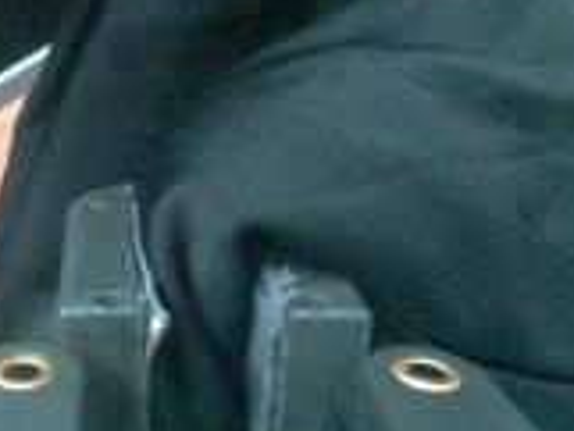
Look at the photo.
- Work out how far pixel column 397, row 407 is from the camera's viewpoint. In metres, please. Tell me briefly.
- Looks like 0.071m.
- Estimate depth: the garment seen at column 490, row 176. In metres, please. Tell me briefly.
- It's about 0.098m away.
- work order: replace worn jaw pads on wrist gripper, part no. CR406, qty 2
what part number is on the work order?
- the part number is CR406.
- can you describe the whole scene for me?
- a close-up shows dark, almost black fabric bunched up and filling most of the view. two dark gripper jaws reach in from the bottom, with a brass-coloured ring on either side of them. a bit of something orange-pink shows at the left edge.
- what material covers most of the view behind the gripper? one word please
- fabric
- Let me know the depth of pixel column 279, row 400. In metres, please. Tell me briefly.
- Maybe 0.084m.
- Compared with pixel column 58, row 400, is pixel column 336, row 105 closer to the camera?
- no
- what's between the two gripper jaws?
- a fold of dark fabric is between the jaws.
